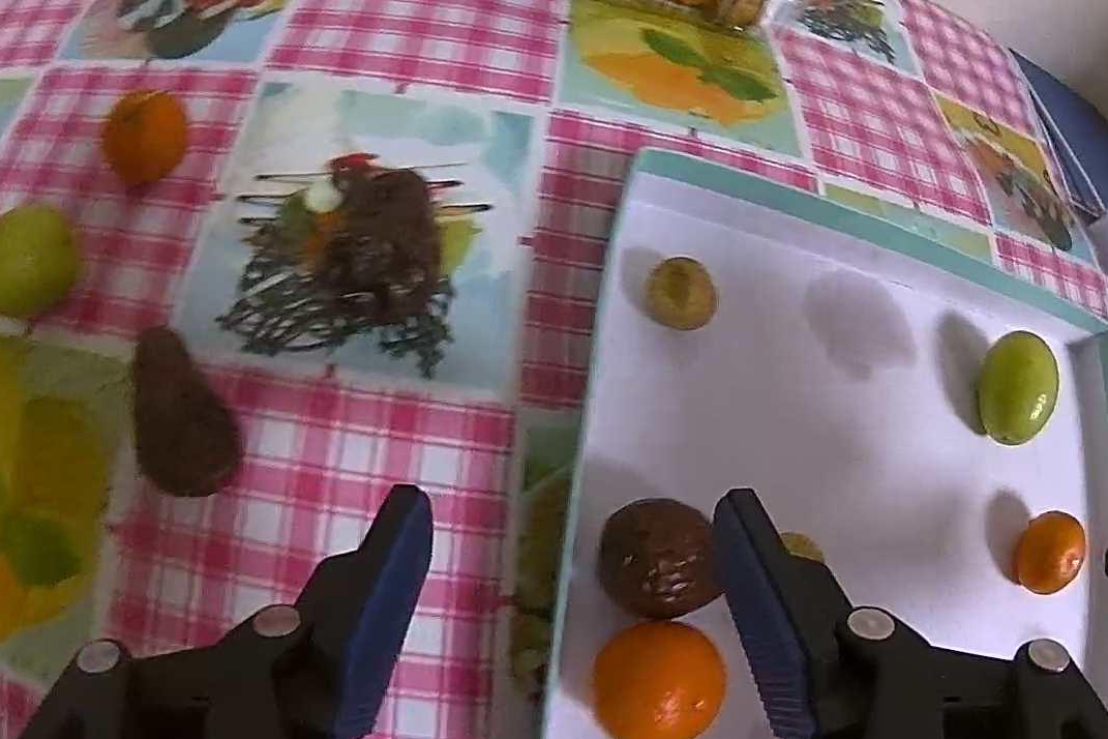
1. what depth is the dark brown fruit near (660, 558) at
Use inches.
The camera is 6.4 inches from the dark brown fruit near (660, 558).
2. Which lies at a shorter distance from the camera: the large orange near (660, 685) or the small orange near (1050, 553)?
The large orange, it seems.
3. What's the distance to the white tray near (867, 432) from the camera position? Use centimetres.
That's 22.3 centimetres.
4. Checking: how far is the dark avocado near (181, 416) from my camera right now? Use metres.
0.150 metres, roughly.
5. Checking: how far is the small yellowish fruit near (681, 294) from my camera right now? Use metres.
I'd estimate 0.204 metres.
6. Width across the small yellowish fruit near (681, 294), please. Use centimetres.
2.4 centimetres
